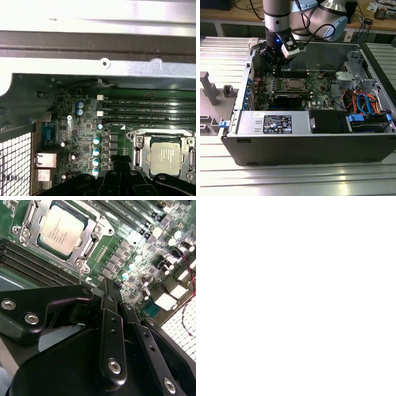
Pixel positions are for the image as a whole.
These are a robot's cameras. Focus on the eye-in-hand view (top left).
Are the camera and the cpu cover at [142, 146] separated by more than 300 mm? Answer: no
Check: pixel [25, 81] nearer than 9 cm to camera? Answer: no
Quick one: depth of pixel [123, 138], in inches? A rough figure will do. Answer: About 9 in from the camera.
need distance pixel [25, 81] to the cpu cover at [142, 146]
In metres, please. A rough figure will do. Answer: My estimate is 0.16 m.
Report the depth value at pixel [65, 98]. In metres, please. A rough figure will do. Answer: It's roughly 0.22 m from the lens.
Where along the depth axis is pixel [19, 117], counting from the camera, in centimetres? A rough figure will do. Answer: Looks like 13 cm.
